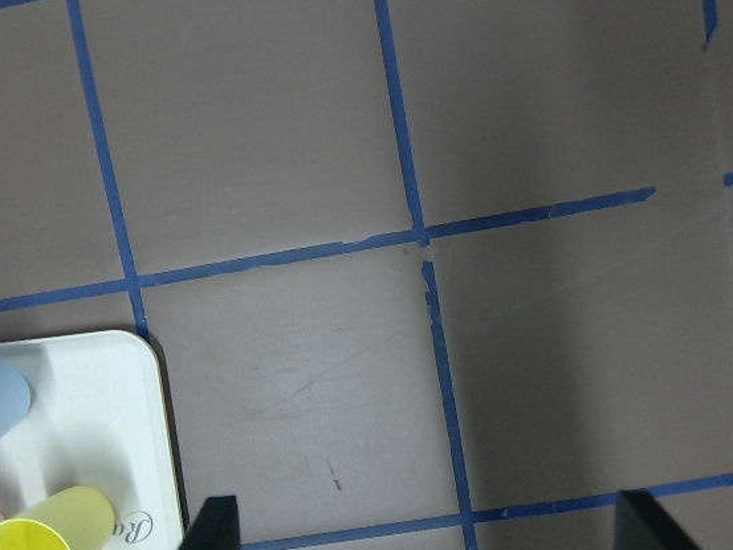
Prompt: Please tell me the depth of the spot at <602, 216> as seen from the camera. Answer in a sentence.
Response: The camera is separated from the spot at <602, 216> by 18.9 inches.

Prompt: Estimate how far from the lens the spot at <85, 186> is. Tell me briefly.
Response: The spot at <85, 186> is at a depth of 19.9 inches.

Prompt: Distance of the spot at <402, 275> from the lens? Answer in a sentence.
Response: Seen from the camera, the spot at <402, 275> lies at a depth of 19.5 inches.

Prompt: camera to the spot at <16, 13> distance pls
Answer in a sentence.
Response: The camera sees the spot at <16, 13> at a depth of 19.5 inches.

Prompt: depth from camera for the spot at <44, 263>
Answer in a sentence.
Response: The spot at <44, 263> lies at roughly 20.2 inches from the camera.

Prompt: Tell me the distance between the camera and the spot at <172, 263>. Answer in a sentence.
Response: In this image, the depth of the spot at <172, 263> is roughly 19.9 inches.

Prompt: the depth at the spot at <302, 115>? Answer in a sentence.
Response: Seen from the camera, the spot at <302, 115> lies at a depth of 19.2 inches.

